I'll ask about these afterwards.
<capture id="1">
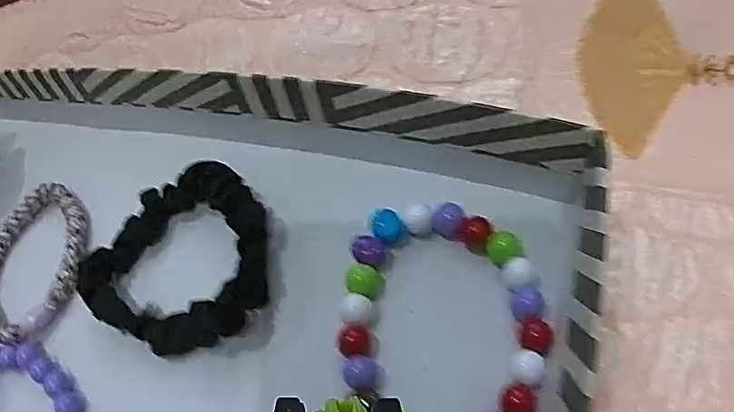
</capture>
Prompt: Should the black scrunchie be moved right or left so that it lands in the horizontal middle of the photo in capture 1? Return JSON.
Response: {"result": "right"}

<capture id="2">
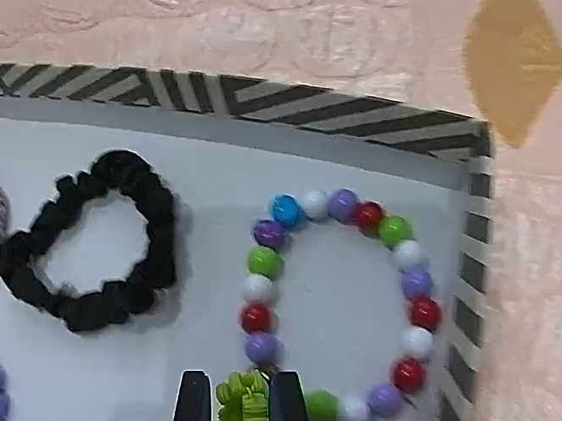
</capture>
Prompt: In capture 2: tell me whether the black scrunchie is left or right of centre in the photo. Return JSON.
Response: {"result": "left"}

